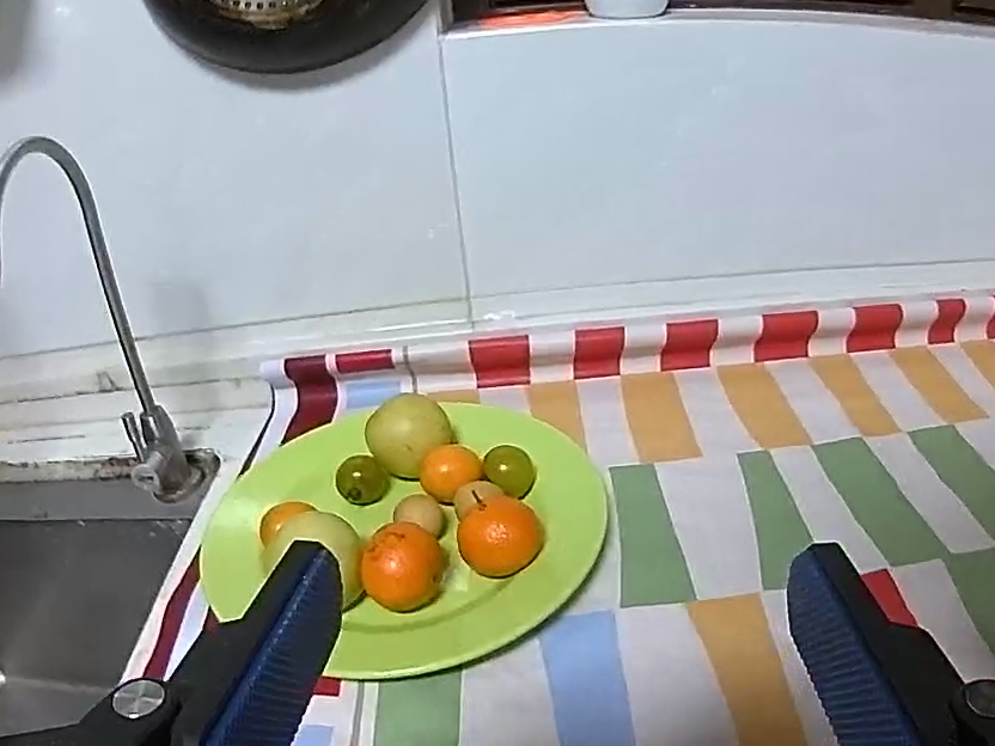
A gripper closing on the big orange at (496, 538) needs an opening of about 4.1 cm.
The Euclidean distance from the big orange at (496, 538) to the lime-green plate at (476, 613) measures 3.7 cm.
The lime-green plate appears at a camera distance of 32.3 cm.
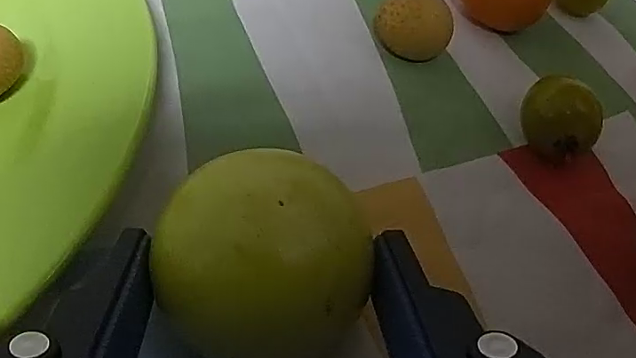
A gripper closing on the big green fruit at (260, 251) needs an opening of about 4.4 cm.
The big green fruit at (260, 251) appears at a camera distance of 9.6 cm.
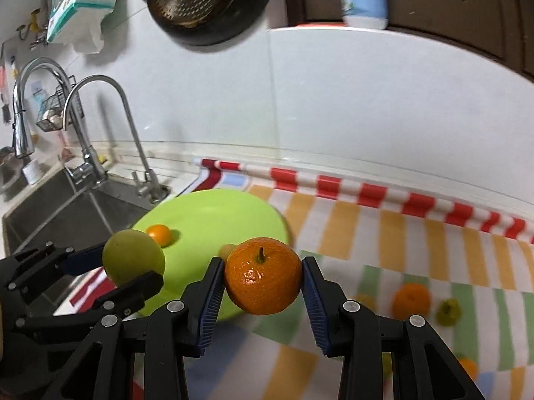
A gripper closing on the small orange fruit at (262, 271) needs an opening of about 3.8 cm.
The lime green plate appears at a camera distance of 32.1 cm.
